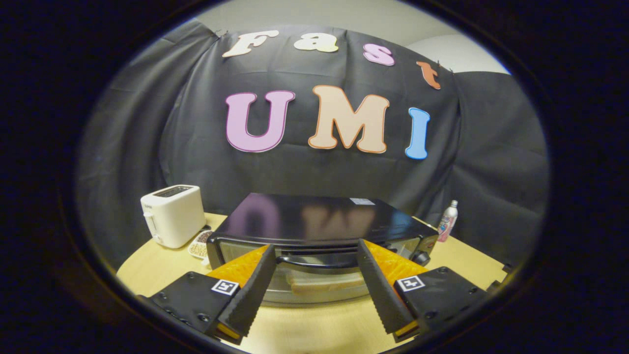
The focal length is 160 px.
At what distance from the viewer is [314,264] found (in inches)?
5.78

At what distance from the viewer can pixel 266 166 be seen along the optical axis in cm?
60.8

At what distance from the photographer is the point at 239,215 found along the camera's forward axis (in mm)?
213

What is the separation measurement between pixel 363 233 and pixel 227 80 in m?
0.827

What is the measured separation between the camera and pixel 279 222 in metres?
0.211

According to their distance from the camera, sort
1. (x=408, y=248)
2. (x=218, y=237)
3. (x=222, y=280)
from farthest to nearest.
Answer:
(x=408, y=248)
(x=218, y=237)
(x=222, y=280)

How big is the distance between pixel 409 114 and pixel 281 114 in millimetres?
617

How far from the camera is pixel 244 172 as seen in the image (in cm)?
59.8

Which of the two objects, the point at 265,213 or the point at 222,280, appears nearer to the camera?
the point at 222,280

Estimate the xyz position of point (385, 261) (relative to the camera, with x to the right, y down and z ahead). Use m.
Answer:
(0.052, 0.068, 0.102)

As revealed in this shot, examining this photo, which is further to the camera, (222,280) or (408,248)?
(408,248)

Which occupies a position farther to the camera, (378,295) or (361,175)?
(361,175)

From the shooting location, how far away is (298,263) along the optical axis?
147 mm

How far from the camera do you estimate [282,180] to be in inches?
24.73

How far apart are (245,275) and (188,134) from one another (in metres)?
0.757

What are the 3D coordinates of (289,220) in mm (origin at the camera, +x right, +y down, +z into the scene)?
(-41, 61, 224)

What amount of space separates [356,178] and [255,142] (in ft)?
1.474

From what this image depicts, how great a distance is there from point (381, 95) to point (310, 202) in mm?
676

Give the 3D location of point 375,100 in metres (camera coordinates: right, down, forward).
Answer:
(0.263, -0.436, 0.612)

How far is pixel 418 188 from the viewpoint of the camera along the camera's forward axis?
735 mm

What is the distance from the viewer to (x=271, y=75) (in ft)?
1.726

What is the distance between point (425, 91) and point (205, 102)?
1.170 m

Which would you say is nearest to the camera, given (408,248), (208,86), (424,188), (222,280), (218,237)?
(222,280)
